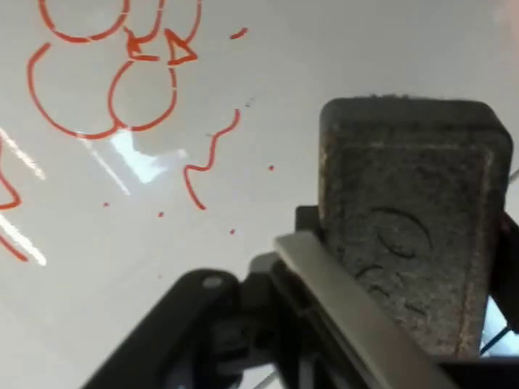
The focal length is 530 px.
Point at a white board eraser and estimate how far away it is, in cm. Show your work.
Pixel: (419, 183)
Edge pixels: (319, 200), (499, 237)
Size in the image = √((499 - 319)² + (237 - 200)²) = 184 px
Actual size ≈ 4.9 cm
Depth = focal length · actual size / size in the image = 530 · 4.9 / 184 = 14.1 cm
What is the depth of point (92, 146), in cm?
32.9
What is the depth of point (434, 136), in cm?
13.3
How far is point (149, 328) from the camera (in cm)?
9.6
